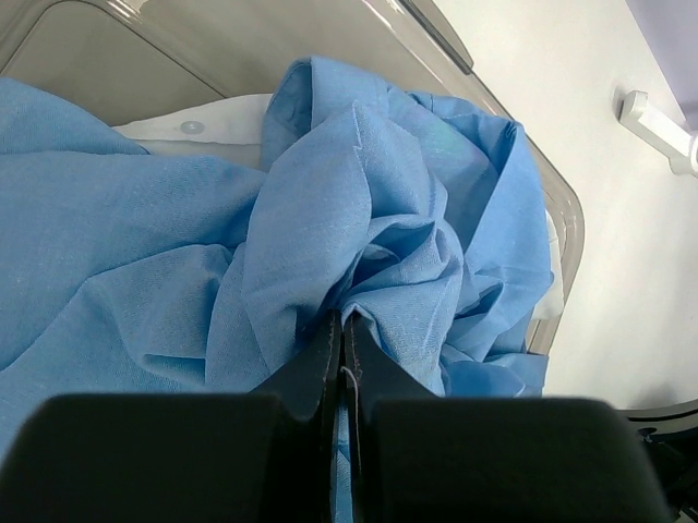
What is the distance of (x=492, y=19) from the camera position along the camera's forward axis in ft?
1.232

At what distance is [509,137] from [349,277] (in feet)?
0.468

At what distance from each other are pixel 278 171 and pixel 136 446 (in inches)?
5.22

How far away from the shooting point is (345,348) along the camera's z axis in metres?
0.107

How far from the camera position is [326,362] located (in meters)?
0.095

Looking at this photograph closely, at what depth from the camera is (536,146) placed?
41.9cm

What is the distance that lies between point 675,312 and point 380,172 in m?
0.678

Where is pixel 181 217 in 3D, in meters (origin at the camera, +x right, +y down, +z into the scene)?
(-0.078, -0.022, 0.194)

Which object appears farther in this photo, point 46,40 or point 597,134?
point 597,134

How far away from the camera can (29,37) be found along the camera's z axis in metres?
0.206

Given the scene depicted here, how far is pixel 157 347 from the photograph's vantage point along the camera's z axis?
174 millimetres

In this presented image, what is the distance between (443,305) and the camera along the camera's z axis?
0.150m

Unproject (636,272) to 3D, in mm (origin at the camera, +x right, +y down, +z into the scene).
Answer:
(375, 10, 552)

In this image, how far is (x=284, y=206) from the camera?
0.143 metres

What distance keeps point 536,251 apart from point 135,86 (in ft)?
0.789

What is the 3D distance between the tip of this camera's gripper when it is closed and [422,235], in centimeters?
4.2

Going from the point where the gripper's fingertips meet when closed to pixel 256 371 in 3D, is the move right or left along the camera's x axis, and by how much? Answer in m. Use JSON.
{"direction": "left", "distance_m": 0.030}

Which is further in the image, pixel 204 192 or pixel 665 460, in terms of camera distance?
pixel 665 460

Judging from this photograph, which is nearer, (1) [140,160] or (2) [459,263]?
(2) [459,263]

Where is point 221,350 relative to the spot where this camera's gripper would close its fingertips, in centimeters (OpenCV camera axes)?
(-4.4, 1.1, 0.1)

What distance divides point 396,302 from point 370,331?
0.073 ft

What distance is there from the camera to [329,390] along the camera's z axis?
0.264 ft

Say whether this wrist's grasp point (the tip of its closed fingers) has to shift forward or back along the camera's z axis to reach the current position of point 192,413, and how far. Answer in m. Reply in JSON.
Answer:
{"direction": "back", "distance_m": 0.116}

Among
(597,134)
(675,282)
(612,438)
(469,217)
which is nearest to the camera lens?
(612,438)

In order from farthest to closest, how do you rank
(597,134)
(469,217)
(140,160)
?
(597,134) > (469,217) > (140,160)

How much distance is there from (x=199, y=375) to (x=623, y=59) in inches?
22.63

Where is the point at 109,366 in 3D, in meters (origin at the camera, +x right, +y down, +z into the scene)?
(-0.108, 0.045, 0.189)
